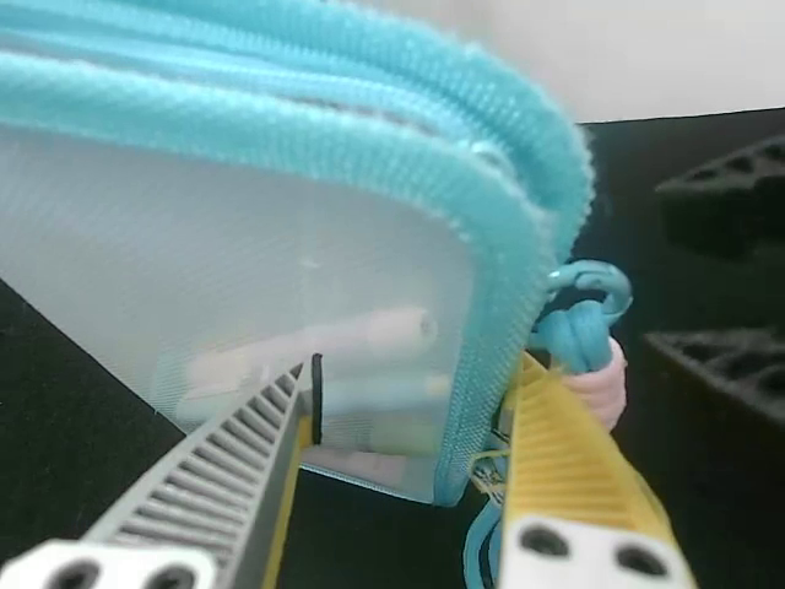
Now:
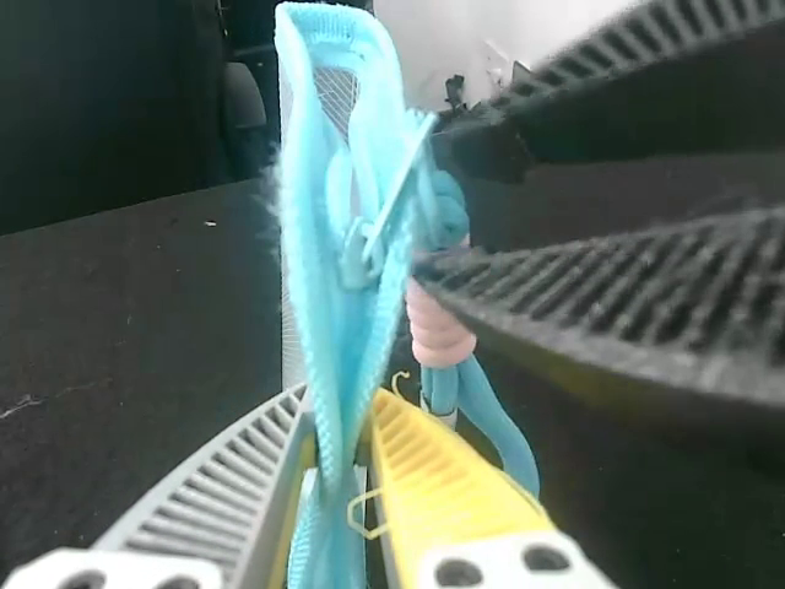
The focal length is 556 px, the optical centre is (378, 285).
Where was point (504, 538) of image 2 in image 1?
on the gripper
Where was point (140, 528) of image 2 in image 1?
on the gripper
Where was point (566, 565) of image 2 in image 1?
on the gripper
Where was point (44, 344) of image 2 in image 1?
out of view
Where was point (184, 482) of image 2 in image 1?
on the gripper
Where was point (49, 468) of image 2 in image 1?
out of view
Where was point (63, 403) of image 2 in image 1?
out of view
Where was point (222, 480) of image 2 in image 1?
on the gripper
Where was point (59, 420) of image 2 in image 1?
out of view
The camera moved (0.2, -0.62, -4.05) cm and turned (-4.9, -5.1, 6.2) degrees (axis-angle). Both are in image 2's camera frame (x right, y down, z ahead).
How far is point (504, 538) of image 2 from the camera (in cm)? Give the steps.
In image 1: it moves with the camera, so can't triangulate
Depth ≈ 7.8 cm
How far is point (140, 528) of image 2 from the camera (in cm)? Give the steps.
In image 1: it moves with the camera, so can't triangulate
Depth ≈ 8.1 cm
